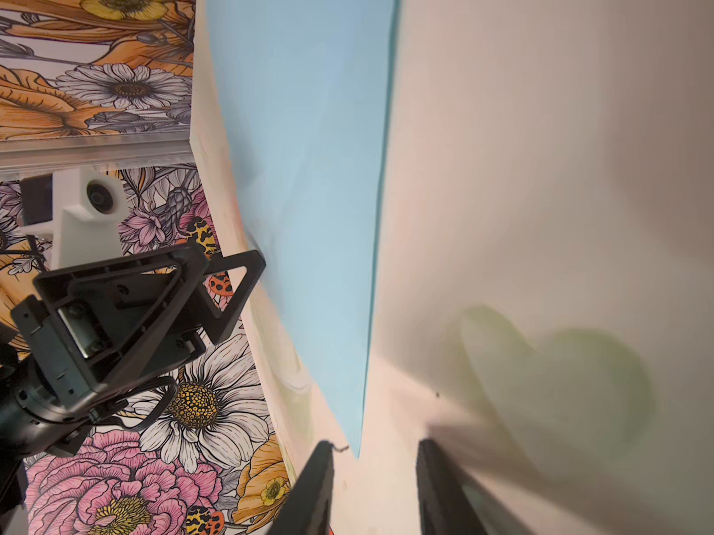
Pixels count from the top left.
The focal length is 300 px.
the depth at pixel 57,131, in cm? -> The depth is 44.2 centimeters.
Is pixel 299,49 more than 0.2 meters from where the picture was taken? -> No
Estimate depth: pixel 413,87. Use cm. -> 5.8 centimeters, roughly.
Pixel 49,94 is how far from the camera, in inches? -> 13.4 inches.
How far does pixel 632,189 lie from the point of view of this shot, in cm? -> Close to 3.8 centimeters.
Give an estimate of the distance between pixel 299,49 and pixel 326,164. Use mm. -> My estimate is 31 millimeters.
